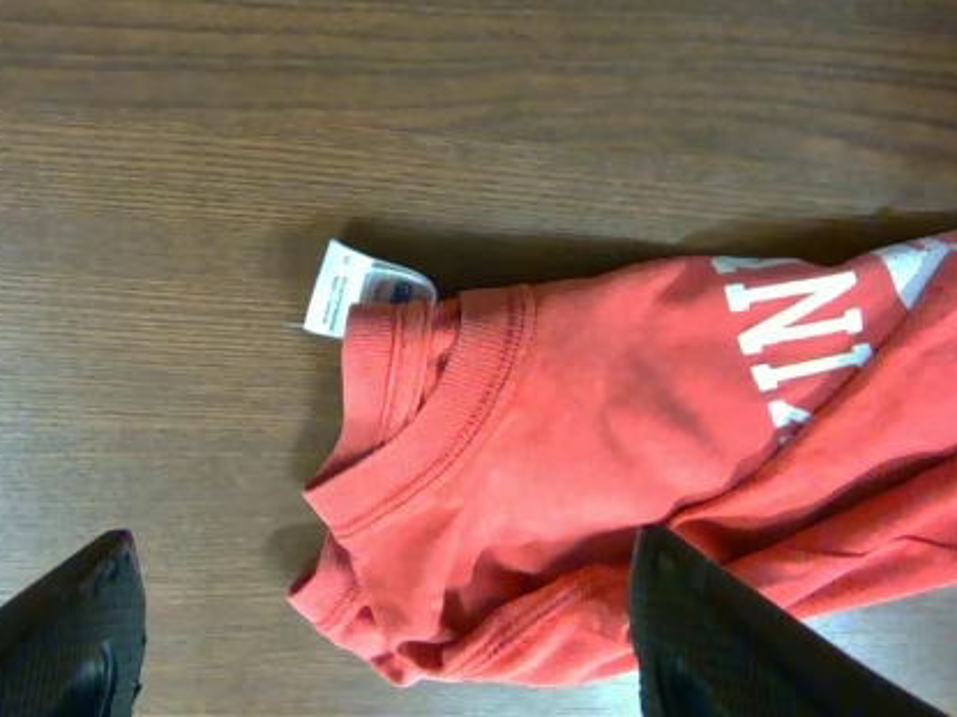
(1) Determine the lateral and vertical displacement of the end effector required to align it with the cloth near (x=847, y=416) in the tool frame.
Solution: right by 14.8 centimetres; down by 6.7 centimetres
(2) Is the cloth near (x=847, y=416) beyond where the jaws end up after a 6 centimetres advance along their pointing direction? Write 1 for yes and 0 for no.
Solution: 1
